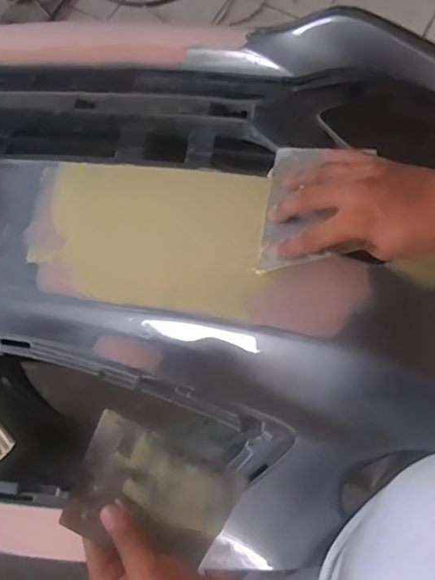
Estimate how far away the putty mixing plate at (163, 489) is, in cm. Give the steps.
Endpoints: (83, 458), (223, 527)
Real span: about 11.6 cm
Span in the image = sqrt((223 - 83)^2 + (527 - 458)^2) = 156 px
Focal length: about 560 px
Depth = focal length * real span / span in the image = 560 * 11.6 / 156 = 41.6 cm
